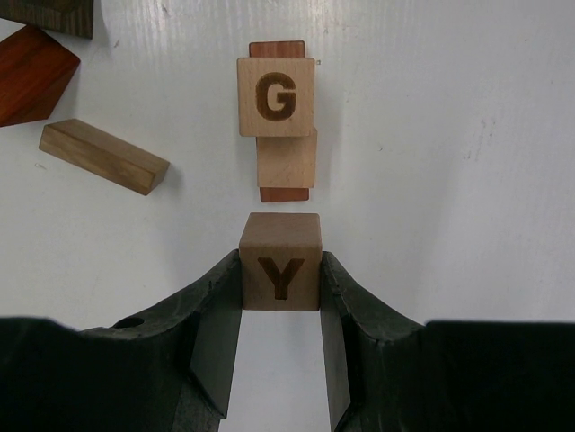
A straight line from the tan bar @ <103, 157> to the red wedge @ <31, 75> would be 2.1 inches long.
Going straight from the plain tan block @ <287, 160> to the surface at <241, 368> covers 7.3 inches.
The depth at the tan bar @ <103, 157> is 7.3 inches.
